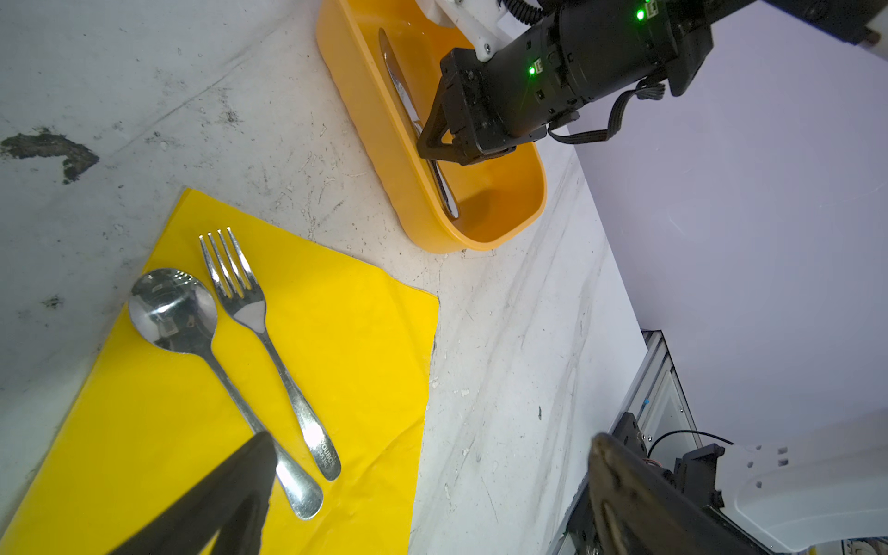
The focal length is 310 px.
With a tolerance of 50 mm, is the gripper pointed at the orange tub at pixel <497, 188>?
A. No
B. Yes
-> A.
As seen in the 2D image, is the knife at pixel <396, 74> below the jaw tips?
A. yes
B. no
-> B.
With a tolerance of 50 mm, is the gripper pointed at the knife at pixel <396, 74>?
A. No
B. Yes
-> A.
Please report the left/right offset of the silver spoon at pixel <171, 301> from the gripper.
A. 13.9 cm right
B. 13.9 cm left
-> B.
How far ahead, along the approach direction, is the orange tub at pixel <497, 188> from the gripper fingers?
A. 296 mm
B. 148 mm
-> A.
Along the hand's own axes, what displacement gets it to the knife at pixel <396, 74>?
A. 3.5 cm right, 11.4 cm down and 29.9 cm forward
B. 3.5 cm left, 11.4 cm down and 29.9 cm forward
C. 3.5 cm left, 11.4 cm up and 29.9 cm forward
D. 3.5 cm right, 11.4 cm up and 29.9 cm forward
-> C.
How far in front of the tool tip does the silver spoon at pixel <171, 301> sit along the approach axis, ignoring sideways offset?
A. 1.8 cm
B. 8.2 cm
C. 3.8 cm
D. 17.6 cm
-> B.
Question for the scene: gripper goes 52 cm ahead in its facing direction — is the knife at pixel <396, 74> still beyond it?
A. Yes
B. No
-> B.
